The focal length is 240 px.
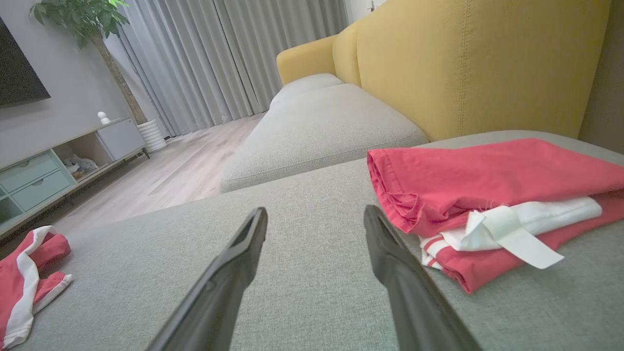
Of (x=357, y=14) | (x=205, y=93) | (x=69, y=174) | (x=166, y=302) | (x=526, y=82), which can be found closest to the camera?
(x=166, y=302)

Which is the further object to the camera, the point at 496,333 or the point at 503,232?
the point at 503,232

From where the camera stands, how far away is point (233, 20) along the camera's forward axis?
2.970 meters

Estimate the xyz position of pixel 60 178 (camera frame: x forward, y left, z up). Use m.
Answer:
(1.772, 1.940, 0.131)

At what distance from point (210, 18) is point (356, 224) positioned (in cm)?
375.2

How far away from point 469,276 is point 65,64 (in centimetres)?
359.9

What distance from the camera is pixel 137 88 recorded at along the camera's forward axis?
3.161m

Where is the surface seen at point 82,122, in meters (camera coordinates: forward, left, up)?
(2.345, 2.337, 0.746)

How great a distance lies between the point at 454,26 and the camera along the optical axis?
1.455 feet

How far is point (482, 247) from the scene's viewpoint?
17.6 centimetres

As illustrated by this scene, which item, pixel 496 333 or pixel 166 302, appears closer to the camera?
pixel 496 333

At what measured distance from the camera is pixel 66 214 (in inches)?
70.85

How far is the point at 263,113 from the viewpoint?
3.407m

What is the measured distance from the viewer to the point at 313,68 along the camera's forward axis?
8.199 ft

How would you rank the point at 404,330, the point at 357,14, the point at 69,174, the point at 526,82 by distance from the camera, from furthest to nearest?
the point at 357,14
the point at 69,174
the point at 526,82
the point at 404,330

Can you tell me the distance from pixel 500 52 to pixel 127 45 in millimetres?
4172

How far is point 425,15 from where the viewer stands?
522mm

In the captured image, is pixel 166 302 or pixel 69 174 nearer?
pixel 166 302

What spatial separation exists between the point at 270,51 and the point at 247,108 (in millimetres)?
814

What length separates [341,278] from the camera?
7.94 inches

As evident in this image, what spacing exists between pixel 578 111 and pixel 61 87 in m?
3.564

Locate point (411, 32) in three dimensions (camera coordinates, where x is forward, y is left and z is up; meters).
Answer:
(0.605, -0.254, 0.419)

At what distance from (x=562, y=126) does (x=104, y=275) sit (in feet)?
2.812
